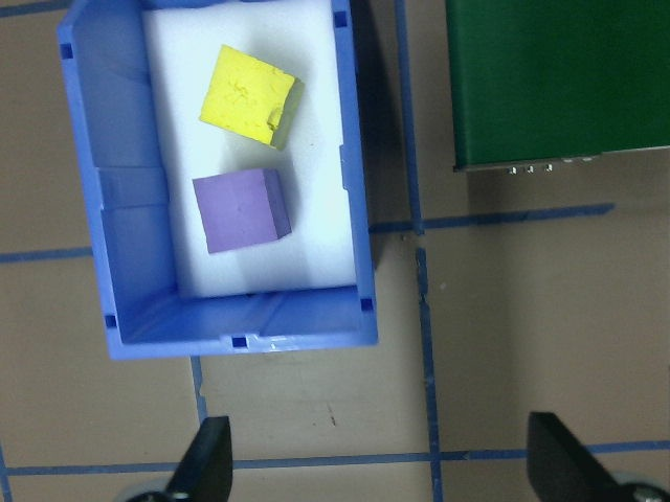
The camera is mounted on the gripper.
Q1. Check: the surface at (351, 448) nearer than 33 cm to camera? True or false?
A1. false

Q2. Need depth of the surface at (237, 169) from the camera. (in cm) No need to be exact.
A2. about 45 cm

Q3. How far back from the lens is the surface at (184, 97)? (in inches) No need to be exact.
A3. about 17 in

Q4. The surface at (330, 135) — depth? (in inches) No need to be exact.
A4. about 17 in

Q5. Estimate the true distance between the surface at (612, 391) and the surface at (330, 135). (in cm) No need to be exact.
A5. about 38 cm

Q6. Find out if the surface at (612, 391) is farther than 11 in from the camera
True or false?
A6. true

